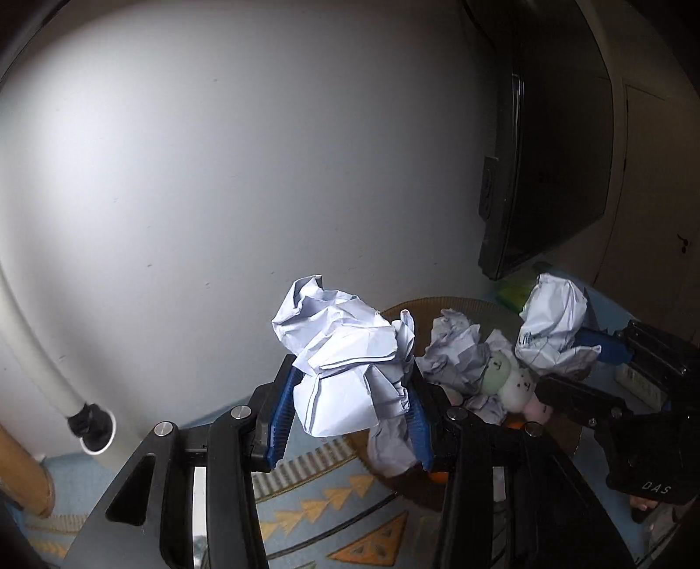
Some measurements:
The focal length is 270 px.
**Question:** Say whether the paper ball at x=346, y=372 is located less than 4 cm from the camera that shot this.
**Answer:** Nope.

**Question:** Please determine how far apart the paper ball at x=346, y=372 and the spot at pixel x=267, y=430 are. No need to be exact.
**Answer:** 3 cm.

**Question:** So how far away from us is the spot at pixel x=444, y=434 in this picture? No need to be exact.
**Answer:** 7 cm.

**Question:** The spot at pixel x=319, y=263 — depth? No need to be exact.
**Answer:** 25 cm.

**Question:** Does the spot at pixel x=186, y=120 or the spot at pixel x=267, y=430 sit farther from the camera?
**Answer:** The spot at pixel x=186, y=120.

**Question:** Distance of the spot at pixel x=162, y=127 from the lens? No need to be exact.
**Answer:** 12 cm.

